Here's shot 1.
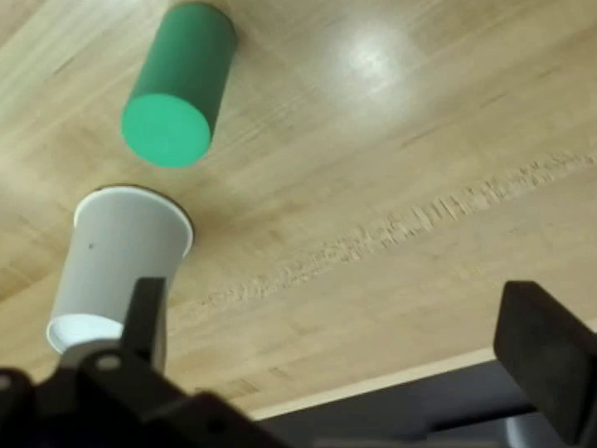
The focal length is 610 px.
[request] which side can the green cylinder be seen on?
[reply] Left.
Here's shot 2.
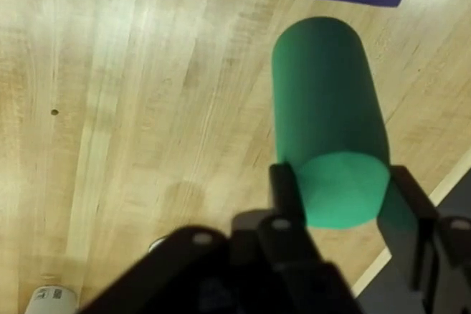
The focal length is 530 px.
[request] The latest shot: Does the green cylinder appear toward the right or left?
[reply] Right.
